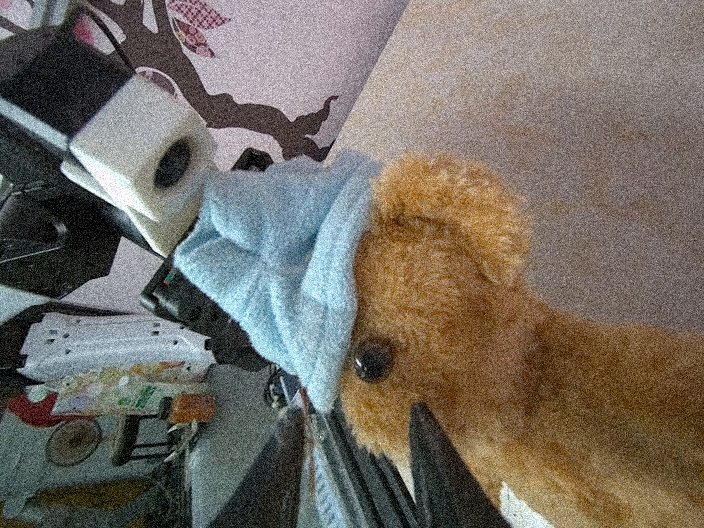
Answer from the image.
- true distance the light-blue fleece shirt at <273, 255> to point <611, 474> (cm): 14.1
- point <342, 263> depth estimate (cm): 10.8
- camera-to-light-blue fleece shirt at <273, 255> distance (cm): 11.8
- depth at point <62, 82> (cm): 8.0
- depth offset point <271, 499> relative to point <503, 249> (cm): -3.6
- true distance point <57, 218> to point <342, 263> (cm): 19.9
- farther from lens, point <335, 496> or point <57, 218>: point <335, 496>
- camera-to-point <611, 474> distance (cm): 10.4
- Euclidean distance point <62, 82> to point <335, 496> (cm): 42.5
